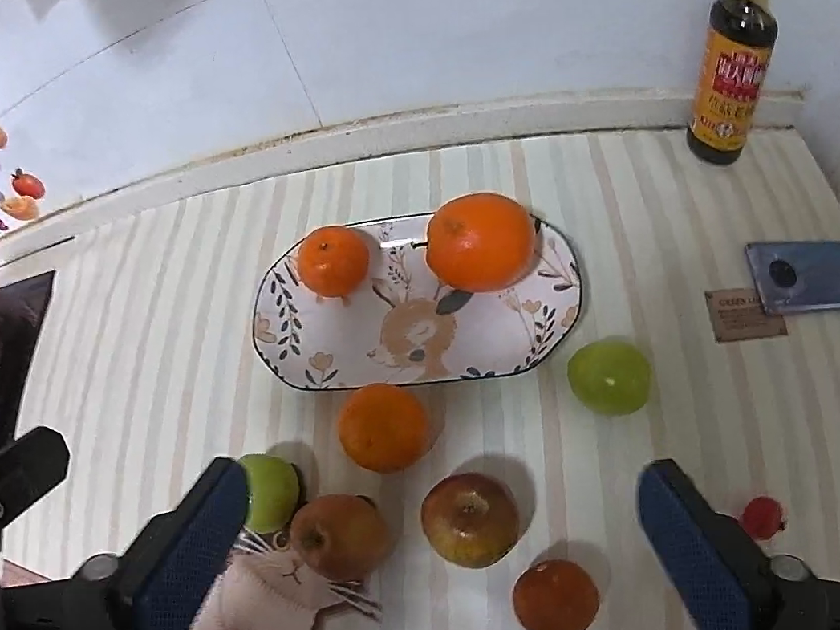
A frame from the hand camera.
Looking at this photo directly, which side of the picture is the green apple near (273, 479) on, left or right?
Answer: Left
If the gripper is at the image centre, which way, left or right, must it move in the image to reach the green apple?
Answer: Left
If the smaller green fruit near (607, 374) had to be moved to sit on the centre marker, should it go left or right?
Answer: Left
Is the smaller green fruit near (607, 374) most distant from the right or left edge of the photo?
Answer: Left
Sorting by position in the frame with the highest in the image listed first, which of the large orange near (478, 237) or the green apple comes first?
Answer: The large orange
